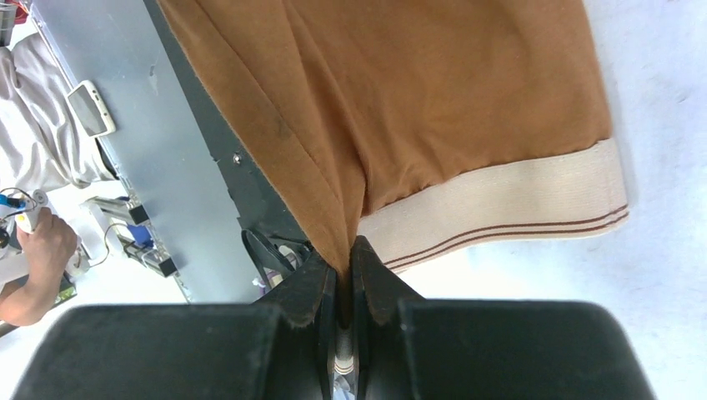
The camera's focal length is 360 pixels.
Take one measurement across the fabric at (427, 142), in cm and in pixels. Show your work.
Actual size ≈ 13.6 cm
Opposite edges: (243, 142), (612, 142)
Apparent size = 612 - 243 = 369 px
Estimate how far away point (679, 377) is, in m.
0.164
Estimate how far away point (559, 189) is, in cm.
15.4
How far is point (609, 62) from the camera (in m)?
0.129
